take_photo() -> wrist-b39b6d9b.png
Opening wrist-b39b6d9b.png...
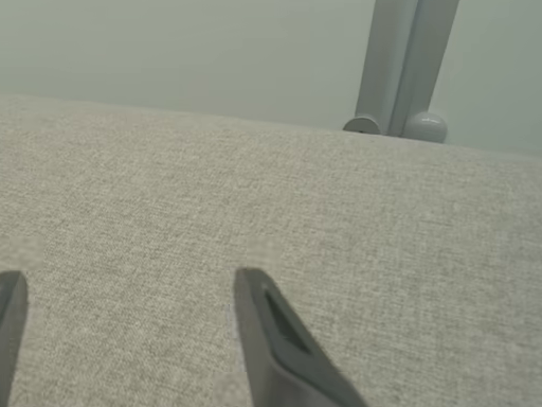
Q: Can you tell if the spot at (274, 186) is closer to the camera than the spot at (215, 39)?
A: Yes.
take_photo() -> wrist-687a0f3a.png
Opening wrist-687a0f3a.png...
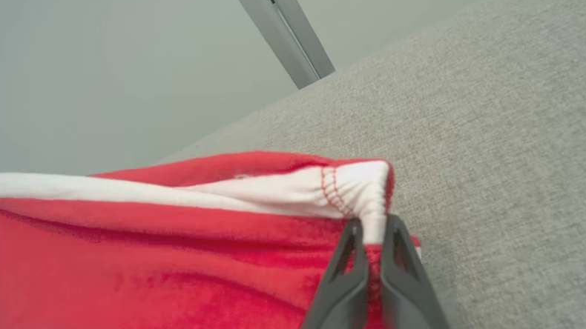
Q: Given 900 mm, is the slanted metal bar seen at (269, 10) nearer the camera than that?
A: Yes.
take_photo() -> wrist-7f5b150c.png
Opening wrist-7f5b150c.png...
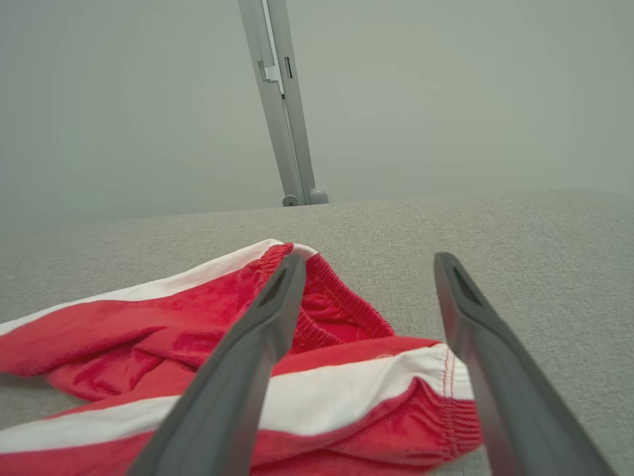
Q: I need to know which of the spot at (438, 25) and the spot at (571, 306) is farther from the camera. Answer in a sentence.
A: My answer is the spot at (438, 25).
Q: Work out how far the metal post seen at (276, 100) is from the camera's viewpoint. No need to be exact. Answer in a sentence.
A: It's about 620 mm away.
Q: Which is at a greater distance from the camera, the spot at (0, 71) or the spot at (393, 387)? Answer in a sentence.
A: The spot at (0, 71) is the more distant one.
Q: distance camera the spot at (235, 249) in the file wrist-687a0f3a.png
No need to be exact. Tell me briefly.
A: Roughly 132 mm.
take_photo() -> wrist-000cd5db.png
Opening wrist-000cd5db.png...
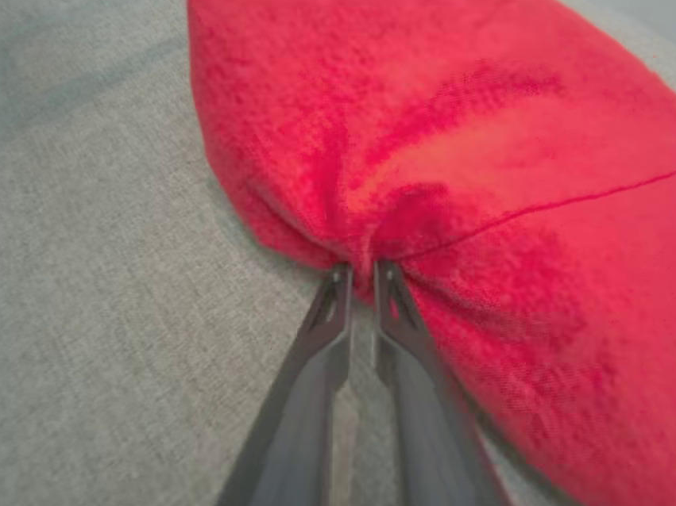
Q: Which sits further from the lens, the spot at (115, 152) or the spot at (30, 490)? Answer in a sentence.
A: The spot at (115, 152), it's more distant.
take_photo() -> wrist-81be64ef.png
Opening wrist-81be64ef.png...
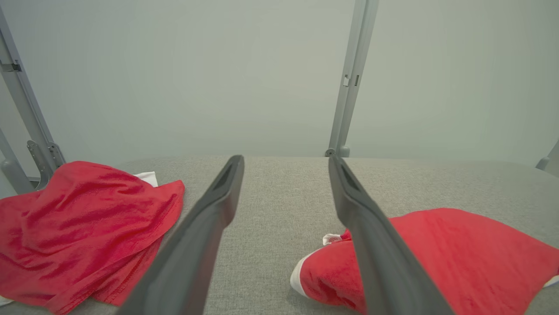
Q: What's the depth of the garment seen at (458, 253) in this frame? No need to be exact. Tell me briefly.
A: Looks like 219 mm.
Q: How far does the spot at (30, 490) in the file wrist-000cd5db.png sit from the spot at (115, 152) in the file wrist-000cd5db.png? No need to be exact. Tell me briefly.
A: Roughly 110 mm.
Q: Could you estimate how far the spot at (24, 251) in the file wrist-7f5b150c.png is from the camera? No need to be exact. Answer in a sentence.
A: Its depth is about 413 mm.
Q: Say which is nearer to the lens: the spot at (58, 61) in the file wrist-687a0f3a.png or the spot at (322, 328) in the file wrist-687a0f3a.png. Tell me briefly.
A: Should be the spot at (322, 328) in the file wrist-687a0f3a.png.
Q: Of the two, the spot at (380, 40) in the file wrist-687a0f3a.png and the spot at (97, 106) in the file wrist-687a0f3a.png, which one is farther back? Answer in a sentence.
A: The more distant is the spot at (97, 106) in the file wrist-687a0f3a.png.
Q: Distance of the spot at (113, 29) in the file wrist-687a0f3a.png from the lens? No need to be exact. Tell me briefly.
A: Estimated at 601 mm.
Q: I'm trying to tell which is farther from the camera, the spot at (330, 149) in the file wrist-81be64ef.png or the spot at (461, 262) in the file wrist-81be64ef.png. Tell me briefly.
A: The spot at (330, 149) in the file wrist-81be64ef.png, by depth.
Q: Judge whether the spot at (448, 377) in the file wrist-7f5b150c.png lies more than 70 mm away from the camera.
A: Yes.
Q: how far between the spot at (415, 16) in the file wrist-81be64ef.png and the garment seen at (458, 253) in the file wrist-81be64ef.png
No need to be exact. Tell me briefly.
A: Around 665 mm, point to point.
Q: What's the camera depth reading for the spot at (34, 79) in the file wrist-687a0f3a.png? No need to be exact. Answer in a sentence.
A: Its depth is about 666 mm.
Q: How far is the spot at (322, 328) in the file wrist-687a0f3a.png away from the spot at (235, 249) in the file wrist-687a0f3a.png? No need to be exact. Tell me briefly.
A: Approximately 71 mm.
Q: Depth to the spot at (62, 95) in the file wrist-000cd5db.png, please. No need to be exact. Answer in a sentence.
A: Its depth is about 163 mm.
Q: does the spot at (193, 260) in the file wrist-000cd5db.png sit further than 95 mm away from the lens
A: Yes.
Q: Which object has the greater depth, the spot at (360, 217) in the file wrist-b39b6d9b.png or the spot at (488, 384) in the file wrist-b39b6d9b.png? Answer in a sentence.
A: It would be the spot at (360, 217) in the file wrist-b39b6d9b.png.
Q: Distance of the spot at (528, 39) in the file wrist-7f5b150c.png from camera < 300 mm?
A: No.
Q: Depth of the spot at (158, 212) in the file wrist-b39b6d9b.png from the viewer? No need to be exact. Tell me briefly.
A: Looks like 213 mm.
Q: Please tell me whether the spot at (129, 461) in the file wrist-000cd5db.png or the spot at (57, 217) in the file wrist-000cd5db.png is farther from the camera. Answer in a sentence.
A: The spot at (57, 217) in the file wrist-000cd5db.png, it's more distant.
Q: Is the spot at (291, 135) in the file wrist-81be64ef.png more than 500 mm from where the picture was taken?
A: Yes.
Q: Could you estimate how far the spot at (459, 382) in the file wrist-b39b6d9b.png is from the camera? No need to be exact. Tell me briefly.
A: 158 mm or so.
